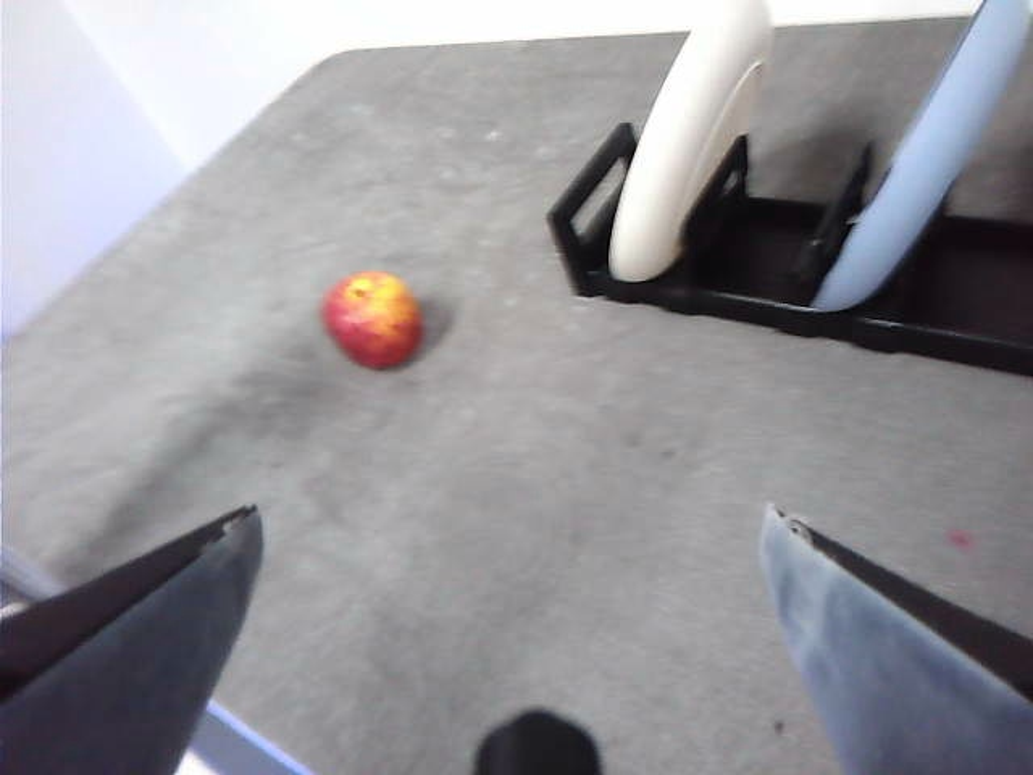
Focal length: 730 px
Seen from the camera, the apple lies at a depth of 54.4 cm.
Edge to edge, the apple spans 6.9 cm.
